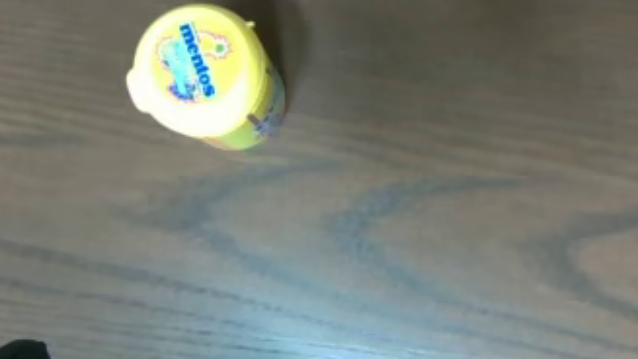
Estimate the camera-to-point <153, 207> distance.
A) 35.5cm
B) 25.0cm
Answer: A
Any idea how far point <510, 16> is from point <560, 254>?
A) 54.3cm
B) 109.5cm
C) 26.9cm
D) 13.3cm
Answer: D
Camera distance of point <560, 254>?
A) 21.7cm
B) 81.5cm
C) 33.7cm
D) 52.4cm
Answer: C
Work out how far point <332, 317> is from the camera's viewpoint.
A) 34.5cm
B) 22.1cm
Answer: A
